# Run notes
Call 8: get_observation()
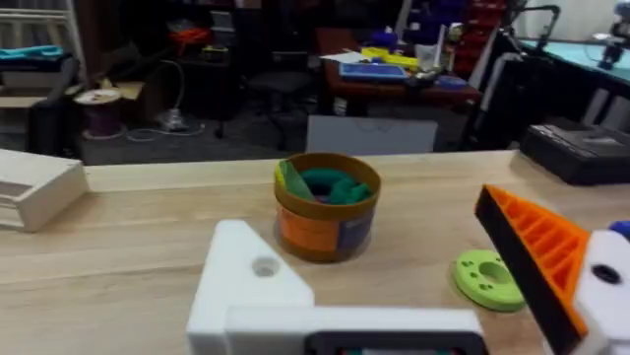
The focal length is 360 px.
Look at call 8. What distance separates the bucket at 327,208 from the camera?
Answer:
0.41 metres
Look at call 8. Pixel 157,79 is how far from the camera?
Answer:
3.05 metres
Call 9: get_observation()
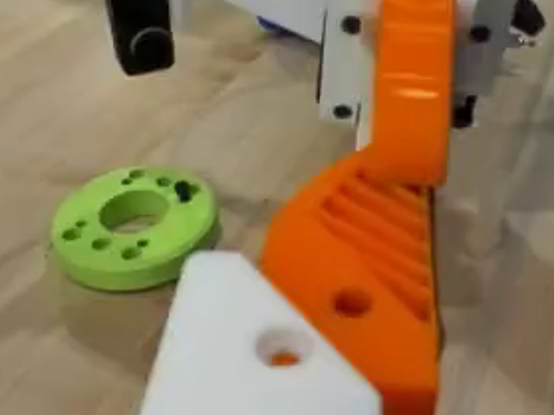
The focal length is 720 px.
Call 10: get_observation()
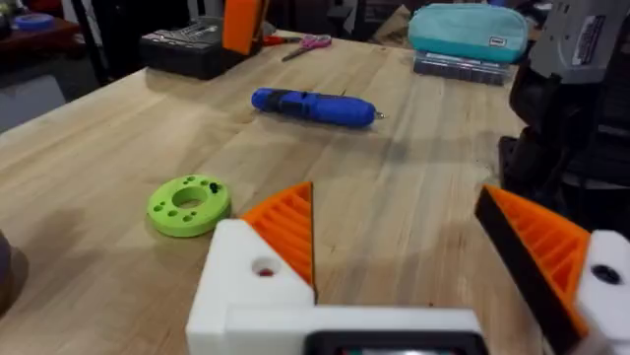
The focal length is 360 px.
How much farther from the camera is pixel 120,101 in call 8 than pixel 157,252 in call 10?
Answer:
2.51 metres
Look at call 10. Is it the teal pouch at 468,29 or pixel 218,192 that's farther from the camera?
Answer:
the teal pouch at 468,29
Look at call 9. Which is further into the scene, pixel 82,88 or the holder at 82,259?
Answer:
pixel 82,88
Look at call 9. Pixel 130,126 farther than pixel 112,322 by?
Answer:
0.14 metres
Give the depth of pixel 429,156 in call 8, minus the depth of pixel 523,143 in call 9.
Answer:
0.29 metres
